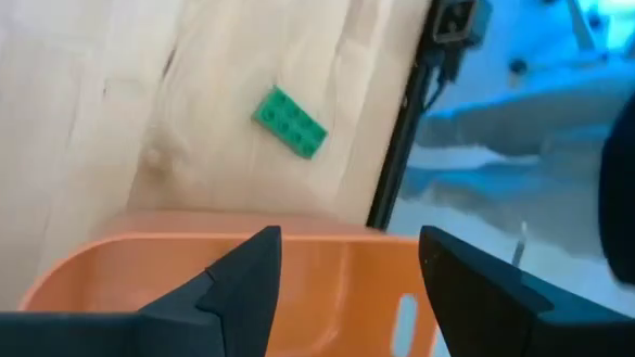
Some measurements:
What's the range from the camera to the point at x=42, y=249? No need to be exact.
Approximately 27 centimeters

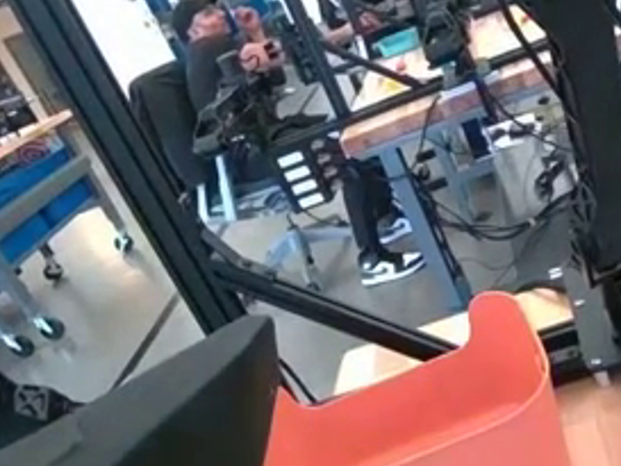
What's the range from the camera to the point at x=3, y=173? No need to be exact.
Approximately 424 centimeters

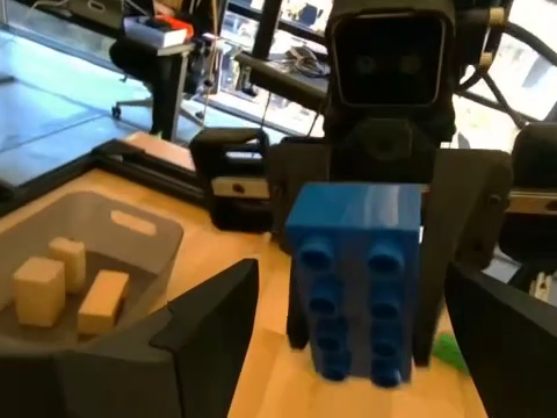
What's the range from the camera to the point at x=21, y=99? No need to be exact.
Approximately 290 centimeters

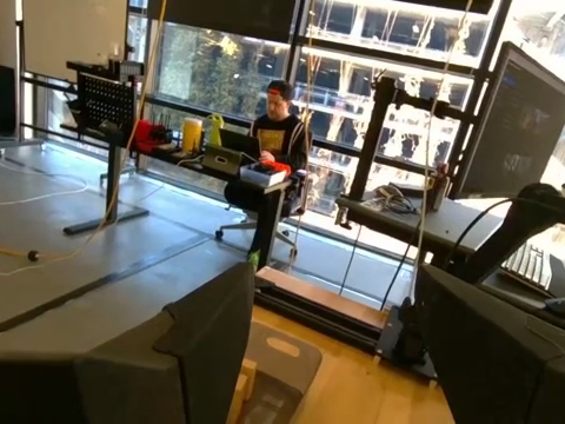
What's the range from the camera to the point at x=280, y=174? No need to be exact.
Approximately 237 centimeters

